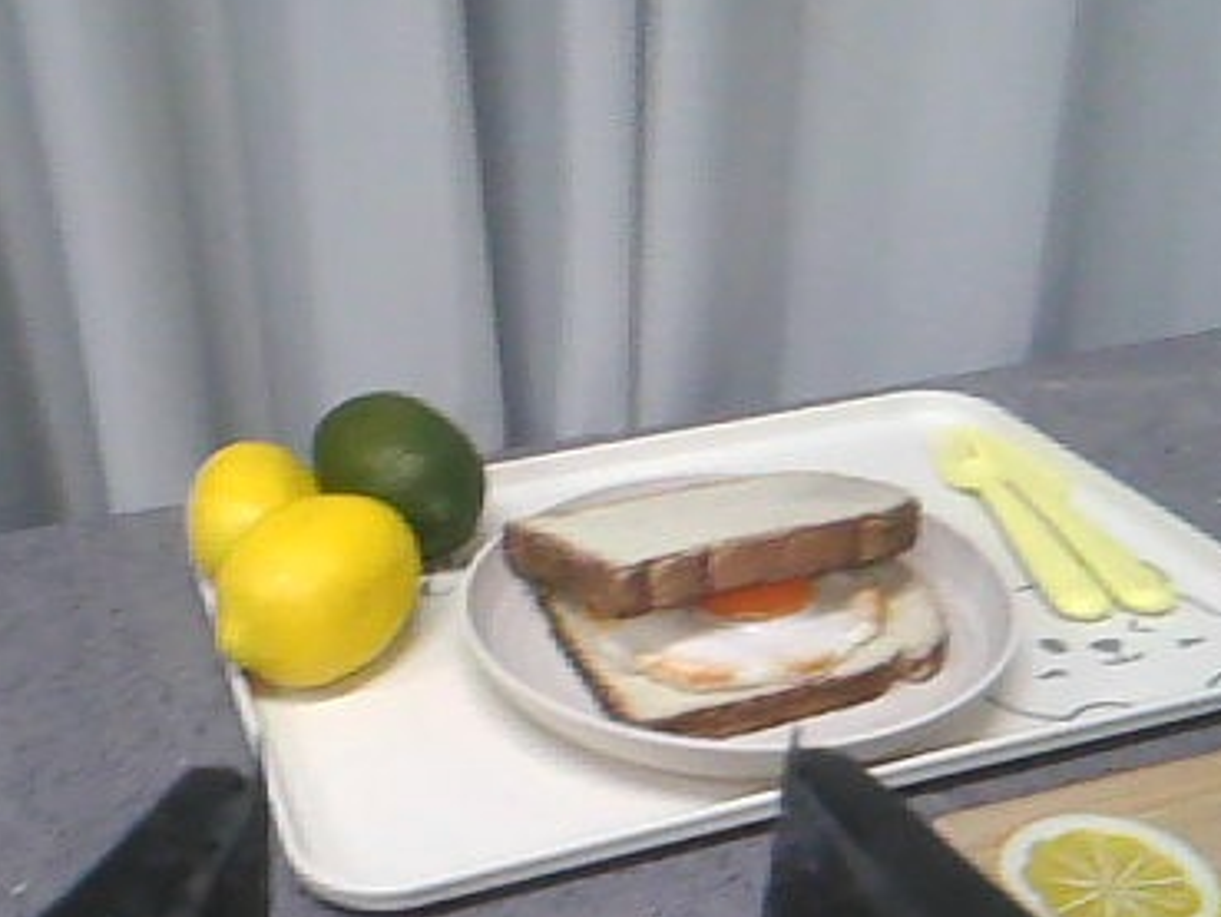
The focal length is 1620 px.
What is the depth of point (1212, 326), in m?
0.897
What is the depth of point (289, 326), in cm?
75.3
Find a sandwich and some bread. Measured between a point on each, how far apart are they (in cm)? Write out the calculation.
Sandwich: at (719, 607), depth: about 57.2 cm
Bread: at (660, 547), depth: about 56.1 cm
Difference in the image plane: about 3.1 cm
Depth difference = 57.2 - 56.1 = 1.1 cm
Distance = sqrt(difference in the image plane^2 + depth difference^2) = sqrt(3.1^2 + 1.1^2) = 3.3 cm
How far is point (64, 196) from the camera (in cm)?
67.8
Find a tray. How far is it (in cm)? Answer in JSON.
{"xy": [418, 789], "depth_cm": 53.7}
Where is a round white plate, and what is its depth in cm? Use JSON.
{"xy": [514, 647], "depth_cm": 61.2}
